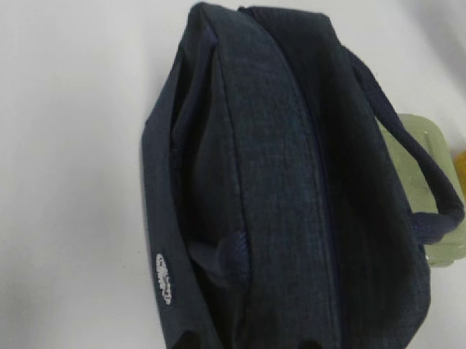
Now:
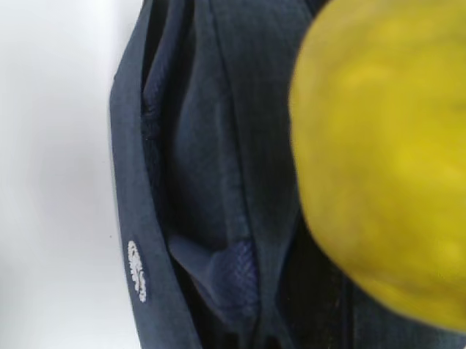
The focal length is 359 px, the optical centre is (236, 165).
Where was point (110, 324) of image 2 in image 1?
[135, 327]
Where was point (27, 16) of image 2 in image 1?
[79, 63]
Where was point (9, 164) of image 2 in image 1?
[57, 183]
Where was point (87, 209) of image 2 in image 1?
[120, 223]
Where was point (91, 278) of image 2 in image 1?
[120, 285]
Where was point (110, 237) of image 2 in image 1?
[138, 248]
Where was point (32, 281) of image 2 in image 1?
[70, 285]
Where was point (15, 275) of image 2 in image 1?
[56, 279]
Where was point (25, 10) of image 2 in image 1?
[77, 58]
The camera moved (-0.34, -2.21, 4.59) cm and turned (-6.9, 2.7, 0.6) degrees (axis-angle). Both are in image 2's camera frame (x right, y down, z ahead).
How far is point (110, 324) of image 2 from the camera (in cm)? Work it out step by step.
Same point in image 1: (135, 327)
Lens distortion: small
Corrected for the turn = (135, 327) rotated by (6.9, -2.7, -0.6) degrees = (123, 280)
Disparity in y = 280 - 324 = -44 px
Pixels from centre = 280 - 165 = 115 px
Depth = (focal length × move down - pixels from centre × move ahead) / disparity = (359 × (-2.21) - 115 × 4.59) / (-44) = (-793.39 - 527.85) / (-44) = -1321.24 / (-44) = 30.0 cm
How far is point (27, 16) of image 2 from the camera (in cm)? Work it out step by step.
Same point in image 1: (79, 63)
Lens distortion: small
Corrected for the turn = (79, 63) rotated by (6.9, -2.7, -0.6) degrees = (50, 13)
Disparity in x = 50 - 27 = 23 px
Pixels from centre = 50 - 236 = -186 px
Depth = (focal length × move right - pixels from centre × move ahead) / disparity = (359 × (-0.34) - (-186) × 4.59) / 23 = (-122.06 - (-853.74)) / 23 = 731.68 / 23 = 31.8 cm
